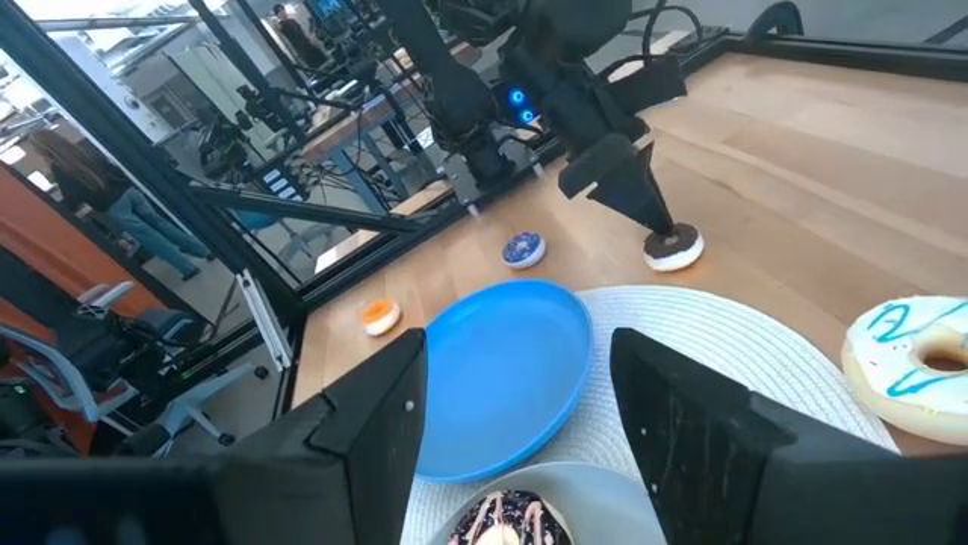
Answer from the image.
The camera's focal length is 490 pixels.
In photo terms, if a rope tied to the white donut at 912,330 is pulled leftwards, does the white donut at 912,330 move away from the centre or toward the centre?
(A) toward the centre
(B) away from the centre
A
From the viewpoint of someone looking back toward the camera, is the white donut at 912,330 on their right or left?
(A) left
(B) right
A
